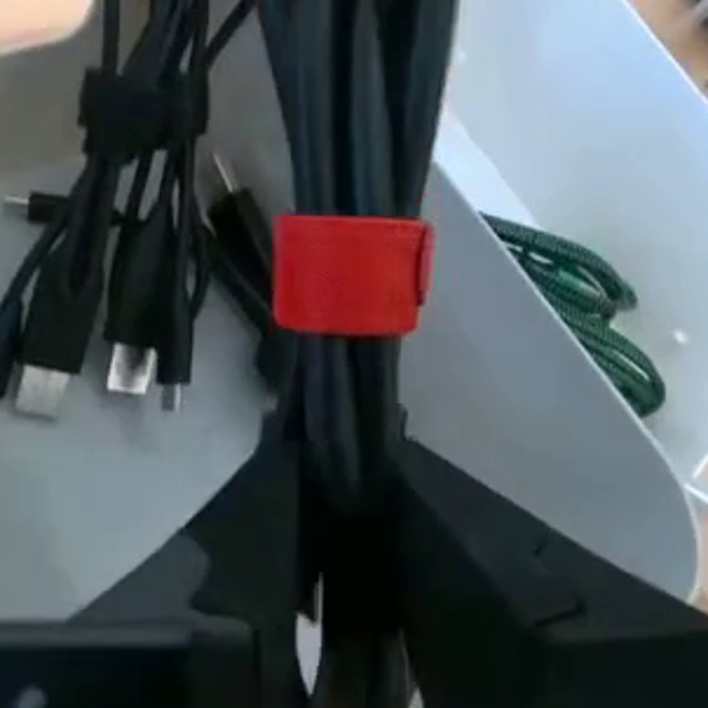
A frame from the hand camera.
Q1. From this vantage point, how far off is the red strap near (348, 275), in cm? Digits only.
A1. 8

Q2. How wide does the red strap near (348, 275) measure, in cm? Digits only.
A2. 2

